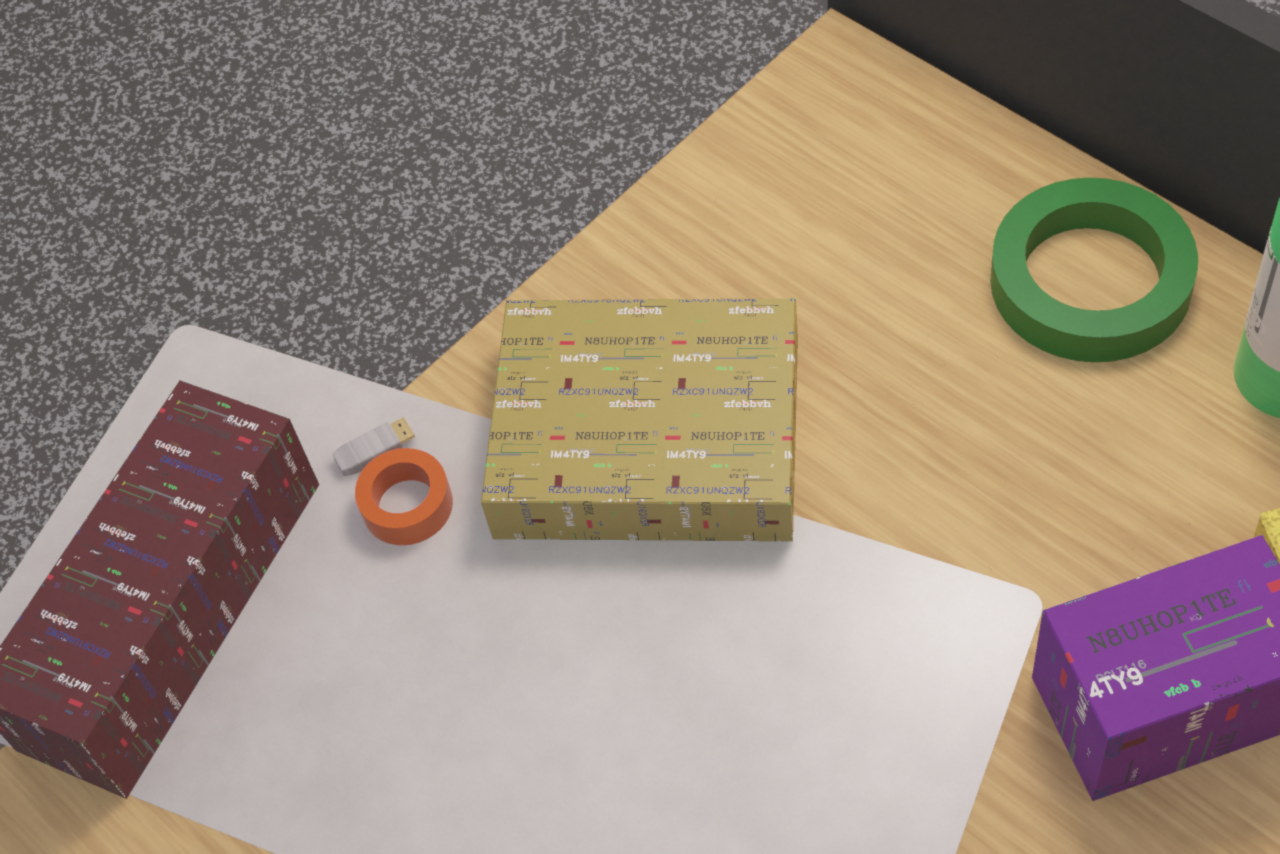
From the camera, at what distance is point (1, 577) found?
74.38 inches

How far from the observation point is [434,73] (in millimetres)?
2199

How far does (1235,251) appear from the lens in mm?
1102

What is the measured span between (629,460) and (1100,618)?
25.7cm

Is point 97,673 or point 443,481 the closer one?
point 97,673

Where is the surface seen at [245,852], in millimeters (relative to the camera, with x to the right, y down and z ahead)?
(-195, 210, 963)

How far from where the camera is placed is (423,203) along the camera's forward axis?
2.10 m

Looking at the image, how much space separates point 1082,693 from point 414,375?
46.38 inches

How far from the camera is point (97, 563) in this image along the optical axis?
98.2 cm

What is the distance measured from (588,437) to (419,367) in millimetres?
972

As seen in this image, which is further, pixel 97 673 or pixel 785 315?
pixel 785 315

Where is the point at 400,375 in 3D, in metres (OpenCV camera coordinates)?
(-0.243, -0.052, 1.974)

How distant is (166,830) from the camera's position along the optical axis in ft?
3.19

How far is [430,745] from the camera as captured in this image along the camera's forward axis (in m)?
0.98

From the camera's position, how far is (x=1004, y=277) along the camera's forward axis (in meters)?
1.08

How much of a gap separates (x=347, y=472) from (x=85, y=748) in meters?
0.22
